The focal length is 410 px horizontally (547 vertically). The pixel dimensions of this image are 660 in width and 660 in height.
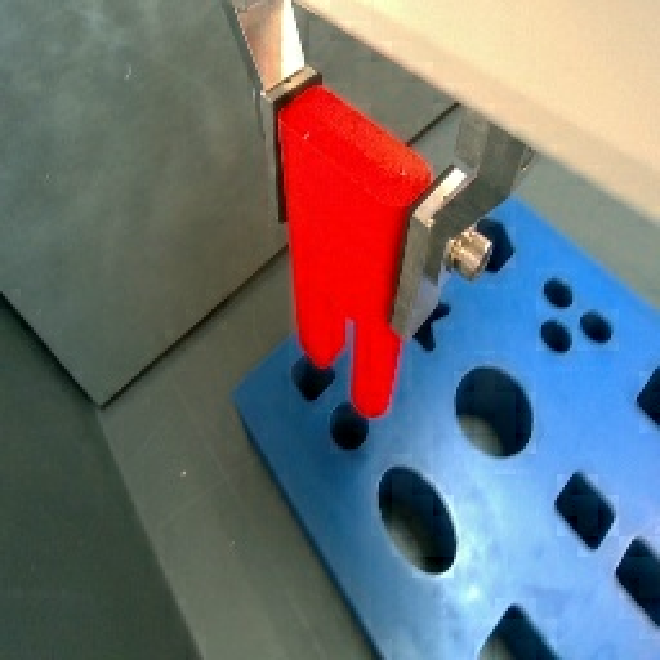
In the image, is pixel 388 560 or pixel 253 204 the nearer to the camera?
pixel 388 560

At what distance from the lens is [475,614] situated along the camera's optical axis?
0.185 metres

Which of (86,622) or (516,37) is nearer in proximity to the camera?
(516,37)

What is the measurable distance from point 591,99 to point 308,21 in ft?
1.056

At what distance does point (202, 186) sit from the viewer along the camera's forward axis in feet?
1.010

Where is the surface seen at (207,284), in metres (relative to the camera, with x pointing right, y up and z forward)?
(-0.090, 0.028, 0.317)

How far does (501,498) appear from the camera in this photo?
0.206 metres

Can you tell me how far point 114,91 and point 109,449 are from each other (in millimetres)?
187

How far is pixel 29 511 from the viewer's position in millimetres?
187

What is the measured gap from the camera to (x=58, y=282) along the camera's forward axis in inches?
10.64

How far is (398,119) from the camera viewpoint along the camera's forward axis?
391 mm

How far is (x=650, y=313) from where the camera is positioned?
0.817 feet

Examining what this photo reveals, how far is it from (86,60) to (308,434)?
0.776 feet

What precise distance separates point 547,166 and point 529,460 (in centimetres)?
26.2

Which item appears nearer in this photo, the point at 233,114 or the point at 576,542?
the point at 576,542

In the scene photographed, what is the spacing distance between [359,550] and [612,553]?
0.399 ft

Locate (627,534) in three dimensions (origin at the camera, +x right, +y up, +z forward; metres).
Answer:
(0.150, -0.074, 0.196)

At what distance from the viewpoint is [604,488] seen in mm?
206

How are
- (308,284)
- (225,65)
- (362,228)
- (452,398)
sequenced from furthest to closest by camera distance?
1. (225,65)
2. (452,398)
3. (308,284)
4. (362,228)

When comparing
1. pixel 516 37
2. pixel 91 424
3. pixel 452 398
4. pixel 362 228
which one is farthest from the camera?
pixel 91 424

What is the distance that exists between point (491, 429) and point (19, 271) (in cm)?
32.1

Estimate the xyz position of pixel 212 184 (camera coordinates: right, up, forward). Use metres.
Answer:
(-0.085, 0.086, 0.311)

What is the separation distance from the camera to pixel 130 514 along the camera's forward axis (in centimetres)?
25.5
